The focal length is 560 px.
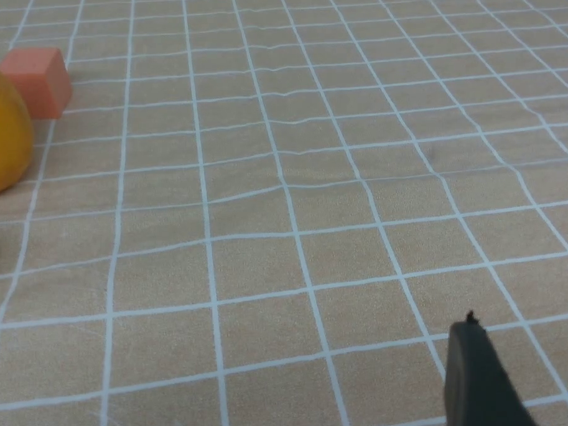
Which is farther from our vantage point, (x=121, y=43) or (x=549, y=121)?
(x=121, y=43)

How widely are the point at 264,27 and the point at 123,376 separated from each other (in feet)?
1.234

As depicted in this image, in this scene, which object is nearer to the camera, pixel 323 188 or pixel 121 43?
pixel 323 188

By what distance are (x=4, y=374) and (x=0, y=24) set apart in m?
0.410

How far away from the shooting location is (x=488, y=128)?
15.14 inches

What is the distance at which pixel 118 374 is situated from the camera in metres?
0.241

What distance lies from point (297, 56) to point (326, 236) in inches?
8.89

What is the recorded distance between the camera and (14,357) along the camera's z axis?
0.250 meters

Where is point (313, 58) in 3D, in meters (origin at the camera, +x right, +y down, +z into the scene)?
(0.025, -0.129, 0.475)

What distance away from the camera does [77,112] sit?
41.4 centimetres

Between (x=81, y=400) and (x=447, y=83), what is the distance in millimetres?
342

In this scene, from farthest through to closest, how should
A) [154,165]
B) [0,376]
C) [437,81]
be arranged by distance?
1. [437,81]
2. [154,165]
3. [0,376]

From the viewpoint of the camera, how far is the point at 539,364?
23.7cm

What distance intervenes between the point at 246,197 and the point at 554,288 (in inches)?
6.79

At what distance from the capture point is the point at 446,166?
352 mm

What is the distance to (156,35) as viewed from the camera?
1.689 feet

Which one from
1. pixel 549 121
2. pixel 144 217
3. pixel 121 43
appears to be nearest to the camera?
pixel 144 217

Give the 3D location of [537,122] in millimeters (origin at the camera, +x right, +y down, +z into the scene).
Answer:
(177, -63, 389)

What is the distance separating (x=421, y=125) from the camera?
39.0 centimetres

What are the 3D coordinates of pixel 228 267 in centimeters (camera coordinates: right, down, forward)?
(-2.8, 2.8, 28.8)

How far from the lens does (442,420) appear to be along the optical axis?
21.8cm

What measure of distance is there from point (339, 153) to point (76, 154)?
6.67 inches

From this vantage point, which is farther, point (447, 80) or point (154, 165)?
point (447, 80)
